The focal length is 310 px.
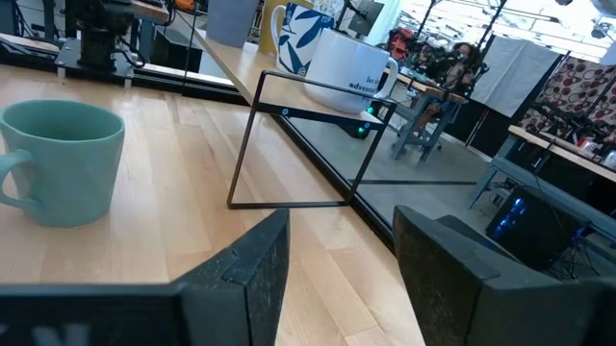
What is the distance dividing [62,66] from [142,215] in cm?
40.7

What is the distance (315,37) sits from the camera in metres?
0.490

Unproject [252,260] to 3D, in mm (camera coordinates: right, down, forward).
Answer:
(-12, 20, 68)

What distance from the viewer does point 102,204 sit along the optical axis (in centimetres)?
29.7

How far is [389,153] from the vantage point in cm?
383.0

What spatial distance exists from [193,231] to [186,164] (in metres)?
0.139

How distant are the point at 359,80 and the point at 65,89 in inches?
19.03

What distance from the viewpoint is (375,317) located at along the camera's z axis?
313mm

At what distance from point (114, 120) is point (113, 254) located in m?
0.126

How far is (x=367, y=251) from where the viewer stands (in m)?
0.408

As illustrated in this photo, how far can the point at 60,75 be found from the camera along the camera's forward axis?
546mm

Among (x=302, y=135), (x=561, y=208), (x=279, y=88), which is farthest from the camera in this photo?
(x=561, y=208)

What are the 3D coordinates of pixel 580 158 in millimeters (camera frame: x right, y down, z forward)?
(2066, -102, 2323)

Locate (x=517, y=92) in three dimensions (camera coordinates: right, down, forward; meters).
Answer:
(2.862, -1.070, 4.188)

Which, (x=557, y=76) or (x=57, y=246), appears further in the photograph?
(x=557, y=76)

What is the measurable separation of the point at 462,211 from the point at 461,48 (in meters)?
1.983

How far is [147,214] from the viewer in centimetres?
32.9

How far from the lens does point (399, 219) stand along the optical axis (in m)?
0.096

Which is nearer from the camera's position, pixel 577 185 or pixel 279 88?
pixel 279 88

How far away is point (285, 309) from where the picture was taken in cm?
28.4

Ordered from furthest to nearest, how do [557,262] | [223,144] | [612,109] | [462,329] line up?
1. [612,109]
2. [557,262]
3. [223,144]
4. [462,329]

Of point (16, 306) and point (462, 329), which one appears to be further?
point (462, 329)

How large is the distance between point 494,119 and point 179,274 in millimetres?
5336
